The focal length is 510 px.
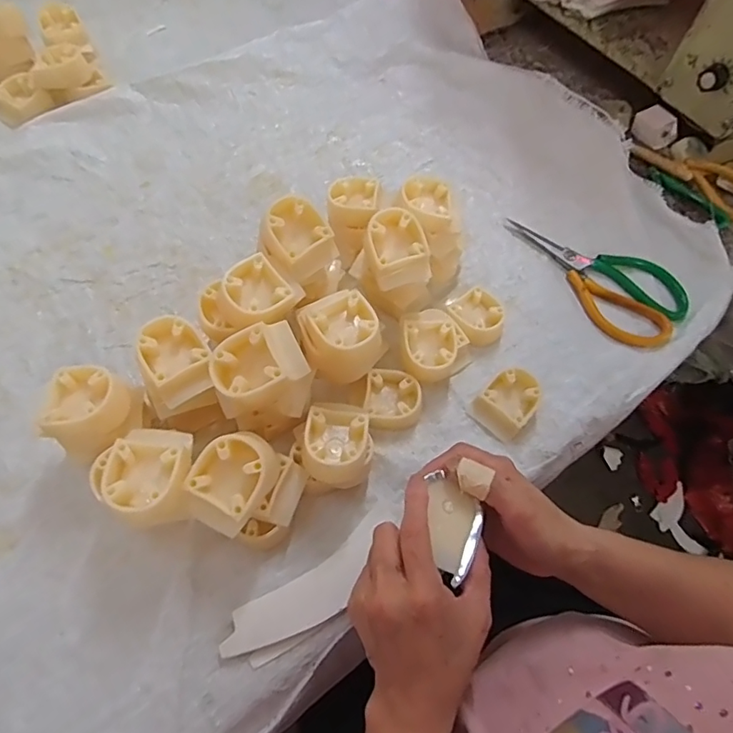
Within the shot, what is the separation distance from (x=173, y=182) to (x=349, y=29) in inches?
12.54

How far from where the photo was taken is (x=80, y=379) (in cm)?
36.4

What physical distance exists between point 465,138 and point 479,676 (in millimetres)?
553

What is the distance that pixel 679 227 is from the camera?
550 mm

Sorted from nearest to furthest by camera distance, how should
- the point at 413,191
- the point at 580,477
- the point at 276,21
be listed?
1. the point at 413,191
2. the point at 276,21
3. the point at 580,477

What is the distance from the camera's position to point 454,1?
67.8cm

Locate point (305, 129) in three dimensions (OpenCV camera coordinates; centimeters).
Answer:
(-7.2, -28.0, 60.1)

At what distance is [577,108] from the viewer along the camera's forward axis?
59.9cm

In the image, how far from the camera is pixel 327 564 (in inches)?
15.02

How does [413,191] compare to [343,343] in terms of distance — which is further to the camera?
[413,191]

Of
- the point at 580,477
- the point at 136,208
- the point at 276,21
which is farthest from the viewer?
the point at 580,477

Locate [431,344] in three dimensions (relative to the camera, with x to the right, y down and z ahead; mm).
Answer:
(57, -19, 448)

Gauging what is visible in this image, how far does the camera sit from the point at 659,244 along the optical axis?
0.542 meters

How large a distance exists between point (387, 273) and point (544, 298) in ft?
0.626

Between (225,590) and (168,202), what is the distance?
389 mm

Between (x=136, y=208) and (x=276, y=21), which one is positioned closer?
(x=136, y=208)

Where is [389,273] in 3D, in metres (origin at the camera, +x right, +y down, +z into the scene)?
(0.018, -0.075, 0.413)

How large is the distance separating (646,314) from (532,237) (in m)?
0.137

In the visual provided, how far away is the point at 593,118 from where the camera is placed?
0.588m

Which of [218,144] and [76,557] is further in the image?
[218,144]

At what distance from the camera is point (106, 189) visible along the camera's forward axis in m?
0.534

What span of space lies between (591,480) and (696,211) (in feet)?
2.556

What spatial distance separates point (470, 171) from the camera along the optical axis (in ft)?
1.938
